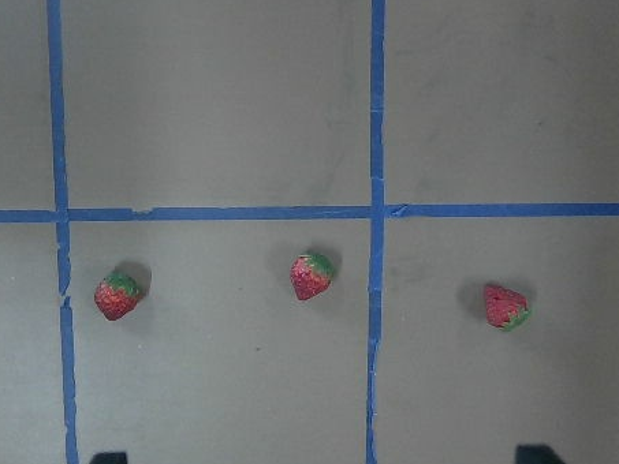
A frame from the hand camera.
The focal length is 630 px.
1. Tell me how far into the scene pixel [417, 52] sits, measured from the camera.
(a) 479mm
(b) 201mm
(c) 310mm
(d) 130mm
a
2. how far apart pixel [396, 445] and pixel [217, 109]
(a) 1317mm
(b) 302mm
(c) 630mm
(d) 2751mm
b
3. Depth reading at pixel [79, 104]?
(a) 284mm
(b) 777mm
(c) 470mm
c
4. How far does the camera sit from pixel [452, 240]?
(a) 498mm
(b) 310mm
a
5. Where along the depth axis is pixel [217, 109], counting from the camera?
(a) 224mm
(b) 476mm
b
